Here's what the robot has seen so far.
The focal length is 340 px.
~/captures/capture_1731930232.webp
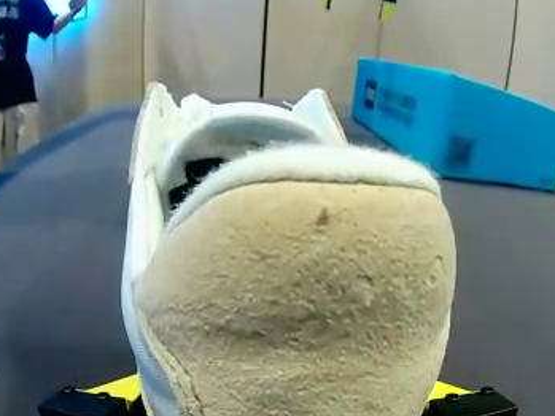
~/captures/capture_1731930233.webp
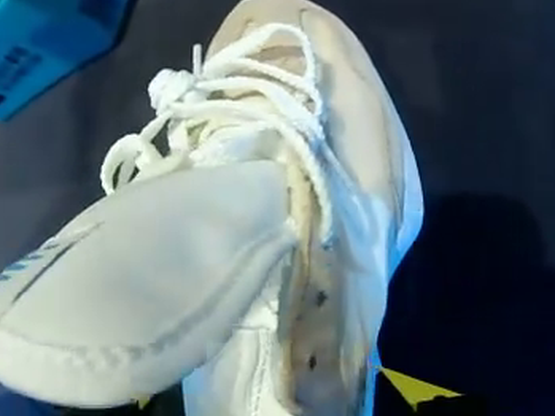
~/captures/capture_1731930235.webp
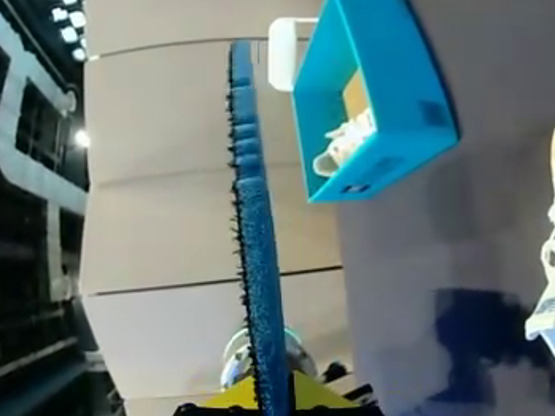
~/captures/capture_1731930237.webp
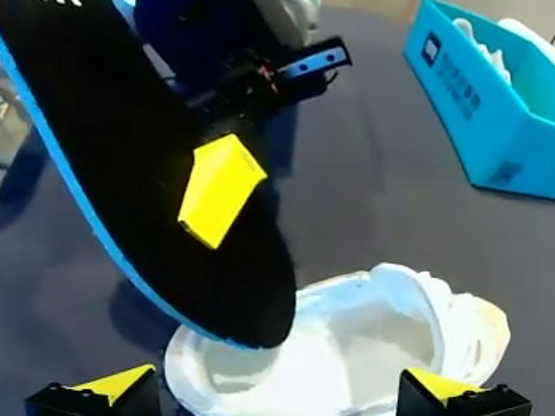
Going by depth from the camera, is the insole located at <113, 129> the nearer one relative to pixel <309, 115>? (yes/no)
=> Yes.
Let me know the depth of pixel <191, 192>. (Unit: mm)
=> 123 millimetres.
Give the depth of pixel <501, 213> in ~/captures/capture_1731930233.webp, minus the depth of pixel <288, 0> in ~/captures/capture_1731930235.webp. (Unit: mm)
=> -1686 millimetres.
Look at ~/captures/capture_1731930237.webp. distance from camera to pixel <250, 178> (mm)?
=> 136 millimetres.
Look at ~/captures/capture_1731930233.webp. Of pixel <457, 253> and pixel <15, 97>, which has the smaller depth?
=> Pixel <457, 253>.
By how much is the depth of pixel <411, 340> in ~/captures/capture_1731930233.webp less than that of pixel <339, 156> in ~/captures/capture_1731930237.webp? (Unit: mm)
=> 250 millimetres.
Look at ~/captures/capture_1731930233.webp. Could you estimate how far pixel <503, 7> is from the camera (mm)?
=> 149 millimetres.
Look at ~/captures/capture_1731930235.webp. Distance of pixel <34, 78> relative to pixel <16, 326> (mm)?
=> 4174 millimetres.
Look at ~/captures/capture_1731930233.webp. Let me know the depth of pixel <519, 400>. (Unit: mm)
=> 122 millimetres.
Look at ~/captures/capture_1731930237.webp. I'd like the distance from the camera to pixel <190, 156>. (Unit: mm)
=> 132 millimetres.
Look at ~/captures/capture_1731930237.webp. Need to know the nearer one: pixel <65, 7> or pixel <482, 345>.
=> Pixel <65, 7>.
